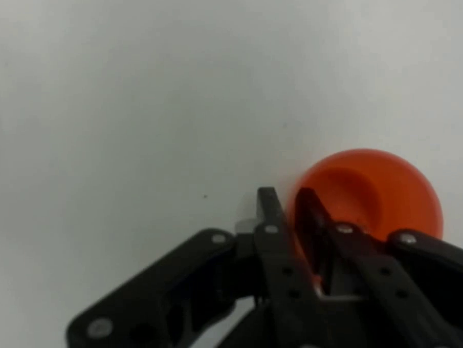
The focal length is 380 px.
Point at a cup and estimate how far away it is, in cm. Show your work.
Pixel: (397, 194)
Edges: (315, 164), (443, 223)
Size in pixels = sqrt((443 - 315)**2 + (223 - 164)**2) = 141 px
True size ~ 6.2 cm
Distance = focal length * true size / size in pixels = 380 * 6.2 / 141 = 16.7 cm
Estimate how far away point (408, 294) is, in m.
0.09
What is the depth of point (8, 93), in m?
0.19
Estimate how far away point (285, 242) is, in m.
0.12
